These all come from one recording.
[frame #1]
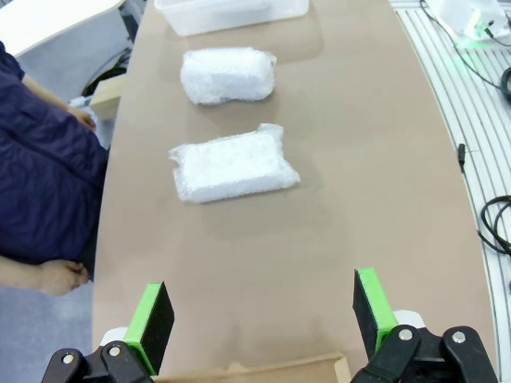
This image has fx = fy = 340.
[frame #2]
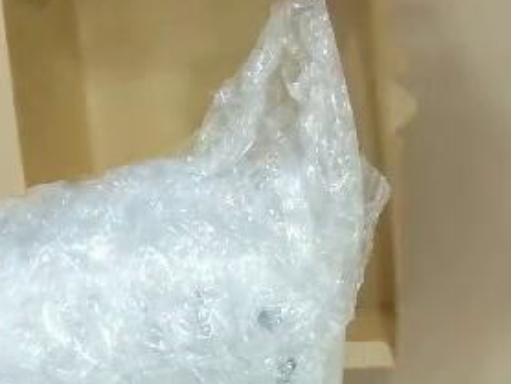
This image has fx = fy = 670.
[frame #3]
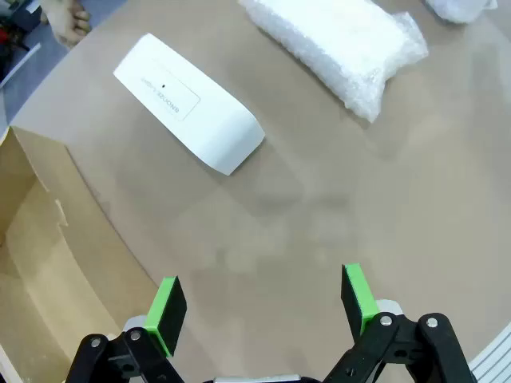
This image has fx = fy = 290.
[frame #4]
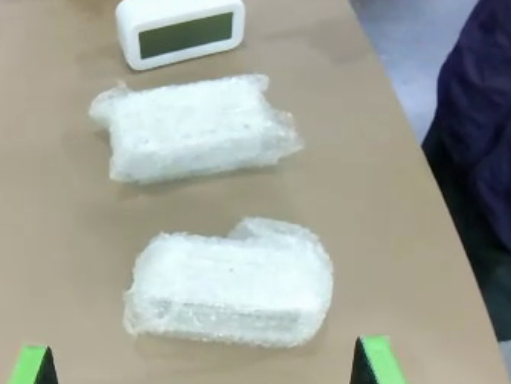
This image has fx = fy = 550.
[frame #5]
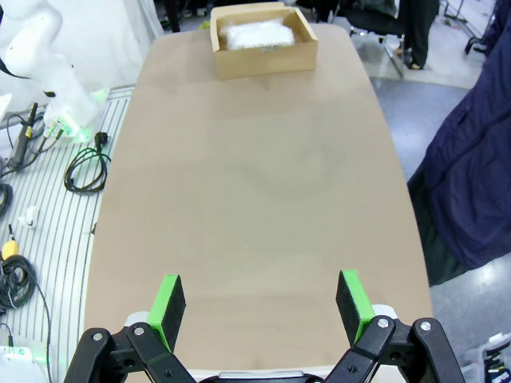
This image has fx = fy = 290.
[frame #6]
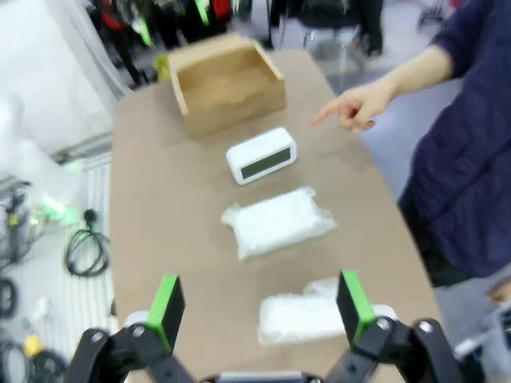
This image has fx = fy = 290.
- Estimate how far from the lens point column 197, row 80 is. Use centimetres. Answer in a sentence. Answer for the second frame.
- The camera depth at point column 197, row 80 is 39.6 centimetres.
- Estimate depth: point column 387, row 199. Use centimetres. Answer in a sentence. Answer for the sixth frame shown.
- The distance from the camera to point column 387, row 199 is 54.9 centimetres.
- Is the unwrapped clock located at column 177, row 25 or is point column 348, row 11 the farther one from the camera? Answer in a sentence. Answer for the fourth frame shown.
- Between point column 348, row 11 and the unwrapped clock located at column 177, row 25, the one that lies farther from the camera is point column 348, row 11.
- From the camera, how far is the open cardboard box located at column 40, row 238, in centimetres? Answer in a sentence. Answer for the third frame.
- The distance between the camera and the open cardboard box located at column 40, row 238 comes out to 28.6 centimetres.
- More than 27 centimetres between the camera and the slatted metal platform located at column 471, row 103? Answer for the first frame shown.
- yes
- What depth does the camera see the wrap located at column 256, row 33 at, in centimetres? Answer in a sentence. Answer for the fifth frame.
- The z-distance from the camera to the wrap located at column 256, row 33 is 67.0 centimetres.
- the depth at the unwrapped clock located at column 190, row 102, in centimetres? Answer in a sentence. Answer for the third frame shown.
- The unwrapped clock located at column 190, row 102 has a depth from the camera of 19.2 centimetres.
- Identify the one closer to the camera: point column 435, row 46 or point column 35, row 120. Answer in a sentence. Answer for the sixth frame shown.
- The nearer to the camera, of point column 435, row 46 and point column 35, row 120, is point column 435, row 46.
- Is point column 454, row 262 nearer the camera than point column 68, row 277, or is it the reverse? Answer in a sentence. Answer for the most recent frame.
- Weighing point column 454, row 262 against point column 68, row 277 for camera distance, the nearer is point column 454, row 262.
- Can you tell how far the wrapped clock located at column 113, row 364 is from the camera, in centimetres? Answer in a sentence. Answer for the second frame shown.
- Measured from the camera, the wrapped clock located at column 113, row 364 is 9.4 centimetres away.
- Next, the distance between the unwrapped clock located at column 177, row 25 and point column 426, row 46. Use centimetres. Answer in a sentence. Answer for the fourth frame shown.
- The unwrapped clock located at column 177, row 25 and point column 426, row 46 sit about 170.4 centimetres from each other.
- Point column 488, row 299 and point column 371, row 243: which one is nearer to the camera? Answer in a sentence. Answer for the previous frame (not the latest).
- The nearer to the camera, of point column 488, row 299 and point column 371, row 243, is point column 371, row 243.
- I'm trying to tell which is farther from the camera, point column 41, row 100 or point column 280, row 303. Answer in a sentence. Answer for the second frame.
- Out of point column 41, row 100 and point column 280, row 303, the one further from the camera is point column 41, row 100.
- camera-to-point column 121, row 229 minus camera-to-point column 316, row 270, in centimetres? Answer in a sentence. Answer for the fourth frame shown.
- Relative to point column 316, row 270, point column 121, row 229 is further back by 9.0 centimetres.
